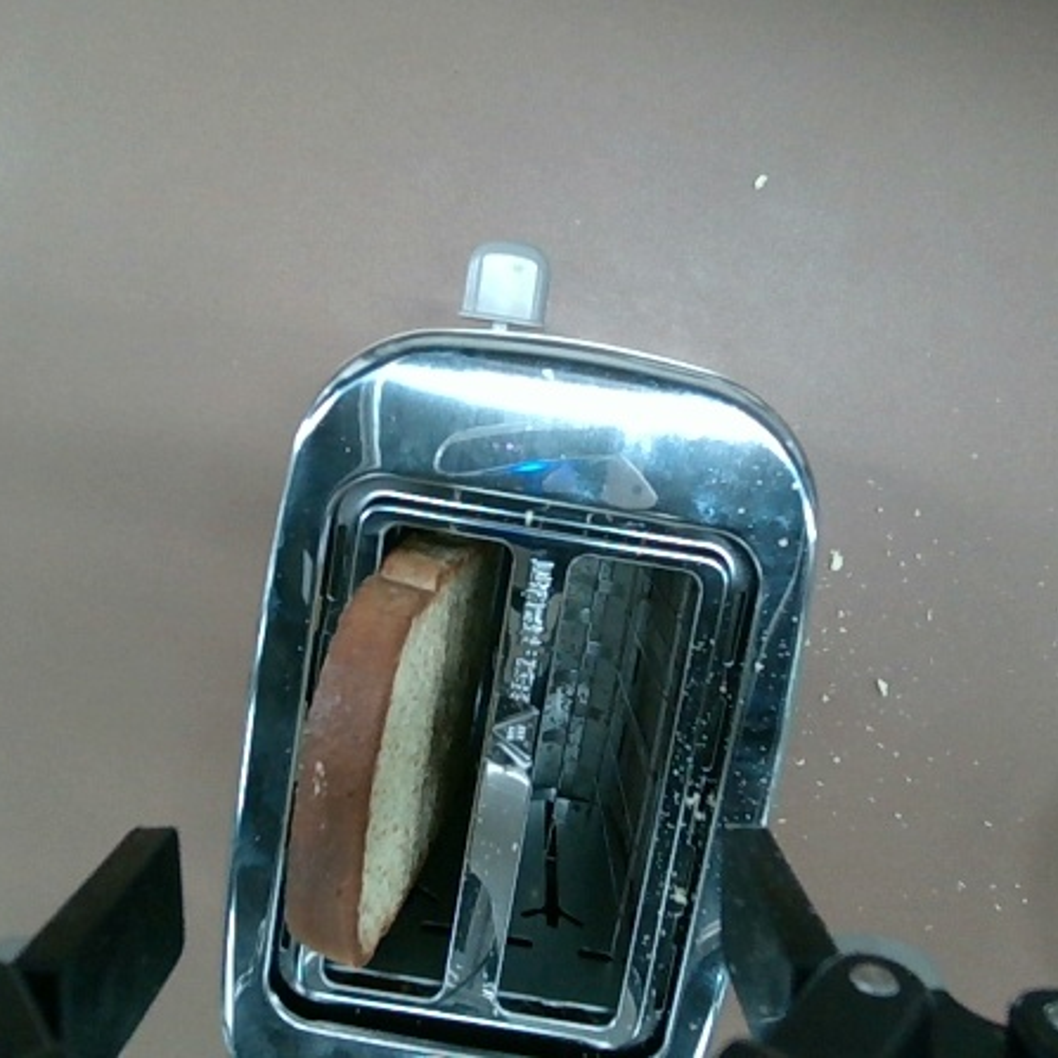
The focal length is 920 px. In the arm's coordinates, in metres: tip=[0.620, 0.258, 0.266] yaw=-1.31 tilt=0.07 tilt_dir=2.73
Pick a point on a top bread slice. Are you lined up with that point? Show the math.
Top bread slice: at (396, 692)
Where the gripper would land: (488, 679)
Gap right in the image ≈ -0.019 m
Gap up in the image ≈ 0.009 m
Image right, in the arm's axes = (cos(yaw), sin(yaw)) = (cos(-1.31), sin(-1.31)) = (0.258, -0.966)
Image up, in the arm's axes = (-sin(yaw), cos(yaw)) = (0.966, 0.258)
Move = gap right × image right + gap up × image up = -0.019 × (0.258, -0.966) + 0.009 × (0.966, 0.258) = (0.004, 0.021) m
Target = tip + move = (0.620, 0.258) + (0.004, 0.021) = (0.624, 0.279) m
Length of the move = √(0.004² + 0.021²) = 0.021 m
Lined up (within 0.02 m)? 0.021 ≥ 0.02, so no
